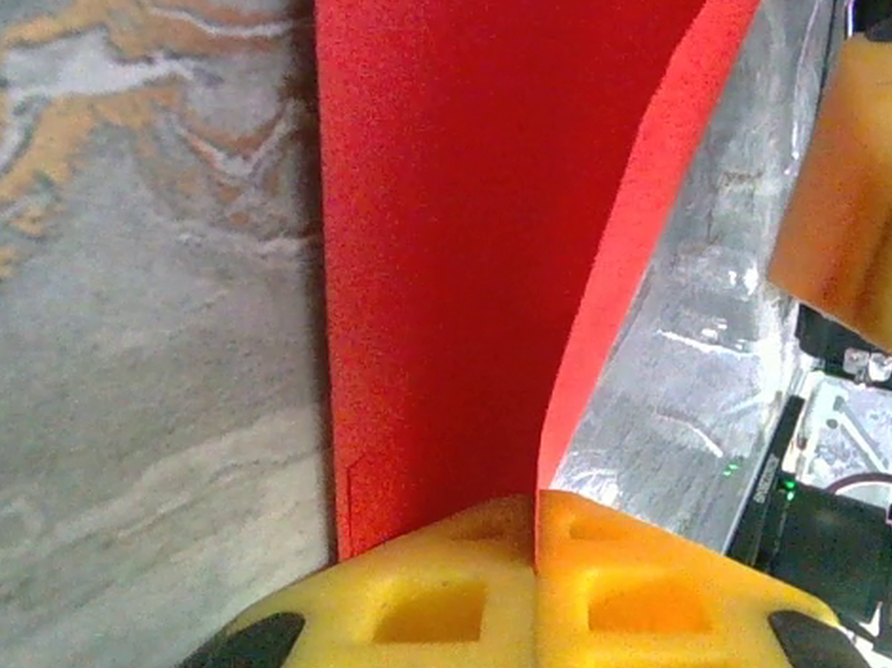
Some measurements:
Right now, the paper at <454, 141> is 5.4 cm from the gripper tips.
